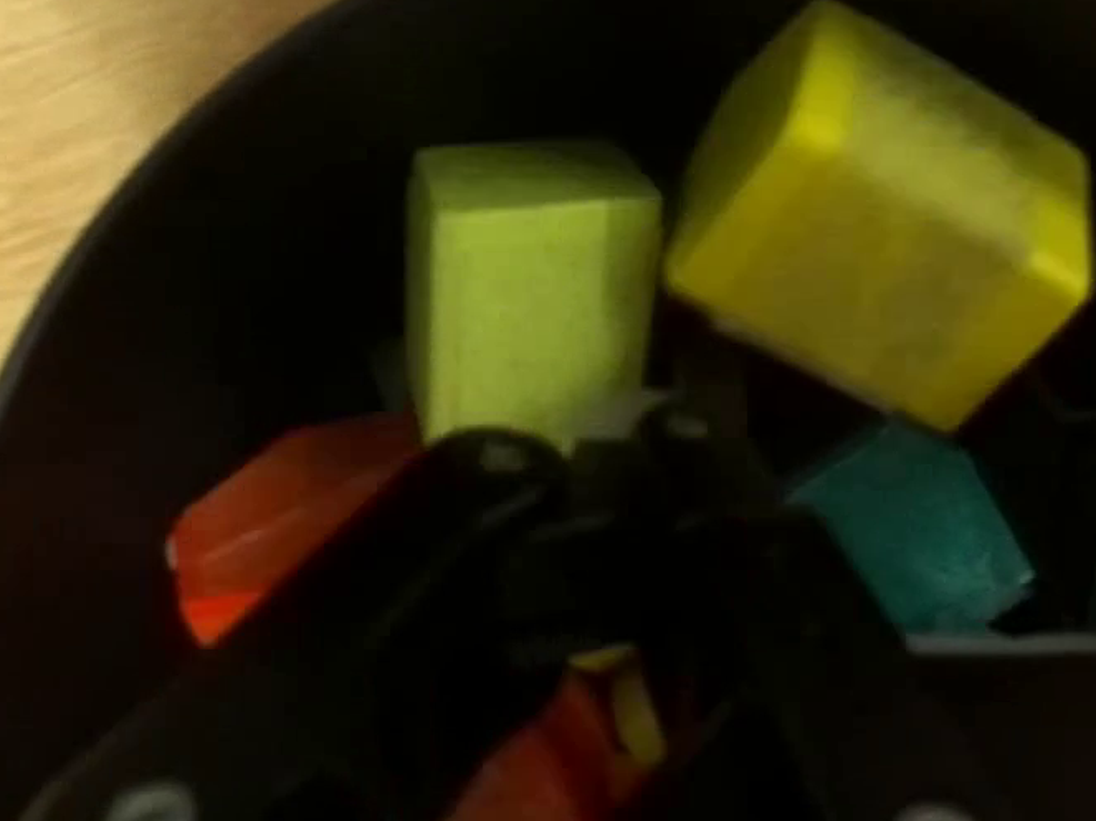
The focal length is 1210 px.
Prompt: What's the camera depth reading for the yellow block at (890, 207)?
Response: 13.4 cm.

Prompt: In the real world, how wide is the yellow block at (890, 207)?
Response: 4.9 cm.

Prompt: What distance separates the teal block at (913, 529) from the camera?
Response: 16.0 cm.

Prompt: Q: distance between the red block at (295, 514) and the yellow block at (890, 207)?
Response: 8.2 cm.

